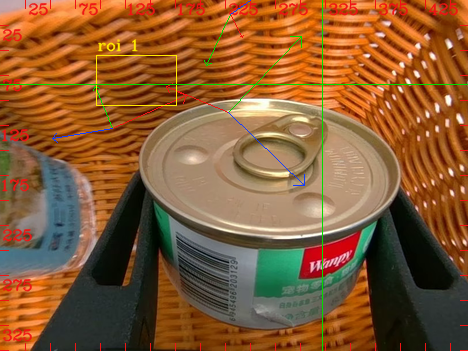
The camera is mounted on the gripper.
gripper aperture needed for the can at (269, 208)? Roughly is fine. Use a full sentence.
The estimated width of the can at (269, 208) is 0.07 meters.
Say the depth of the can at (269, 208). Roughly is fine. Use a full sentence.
In camera coordinates, the can at (269, 208) has a depth of 0.09 meters.
